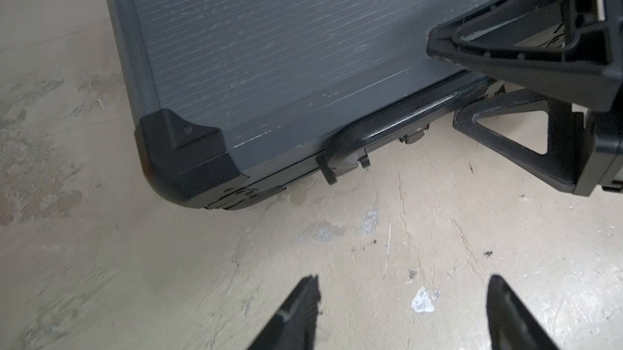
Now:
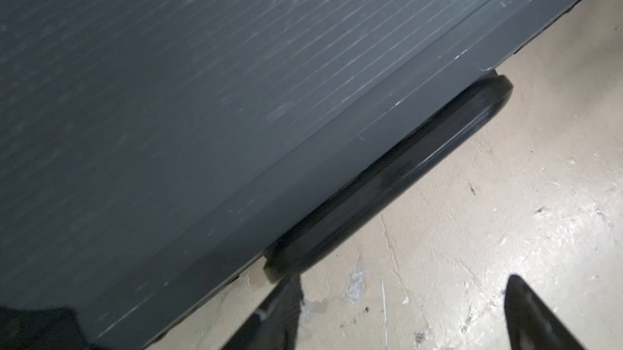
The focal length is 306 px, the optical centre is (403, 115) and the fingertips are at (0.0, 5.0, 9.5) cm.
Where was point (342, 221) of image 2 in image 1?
[383, 128]
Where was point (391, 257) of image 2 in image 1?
[400, 205]
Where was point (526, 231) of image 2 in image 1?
[509, 209]
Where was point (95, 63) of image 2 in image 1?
[262, 2]
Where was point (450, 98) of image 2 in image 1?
[465, 67]
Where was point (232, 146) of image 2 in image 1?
[331, 60]
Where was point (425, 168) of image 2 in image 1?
[441, 107]
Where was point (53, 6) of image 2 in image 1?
out of view
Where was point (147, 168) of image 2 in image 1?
[280, 62]
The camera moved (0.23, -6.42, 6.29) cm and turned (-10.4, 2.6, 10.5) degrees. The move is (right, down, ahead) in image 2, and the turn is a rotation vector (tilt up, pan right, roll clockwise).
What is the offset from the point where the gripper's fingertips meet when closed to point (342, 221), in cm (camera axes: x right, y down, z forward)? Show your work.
Same point in image 1: (383, 128)
Lens distortion: small
Without the rotation = (383, 128) rotated by (10.4, -2.6, -10.5) degrees = (366, 77)
Disparity in y = 77 - 221 = -144 px
Pixels from centre = 77 - 115 = -38 px
Depth = (focal length * move down - pixels from centre * move ahead) / disparity = (306 * (-6.42) - (-38) * 6.29) / (-144) = (-1964.52 - (-239.02)) / (-144) = -1725.5 / (-144) = 12.0 cm
Right of the camera ≈ -2.4 cm
Down from the camera ≈ 3.9 cm
Offset = (right, down, depth) - fingertips = (-2.4, 3.9, 12.0) - (0.0, 5.0, 9.5) = (-2.4, -1.1, 2.5) cm
Between the fingers? no
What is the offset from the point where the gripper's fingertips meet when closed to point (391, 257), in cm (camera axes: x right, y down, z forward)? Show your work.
Same point in image 1: (400, 205)
Lens distortion: small
Without the rotation = (400, 205) rotated by (10.4, -2.6, -10.5) degrees = (397, 148)
Disparity in y = 148 - 257 = -109 px
Pixels from centre = 148 - 115 = 33 px
Depth = (focal length * move down - pixels from centre * move ahead) / disparity = (306 * (-6.42) - 33 * 6.29) / (-109) = (-1964.52 - 207.57) / (-109) = -2172.09 / (-109) = 19.9 cm
Right of the camera ≈ -0.8 cm
Down from the camera ≈ 8.7 cm
Offset = (right, down, depth) - fingertips = (-0.8, 8.7, 19.9) - (0.0, 5.0, 9.5) = (-0.8, 3.7, 10.4) cm
Between the fingers? no
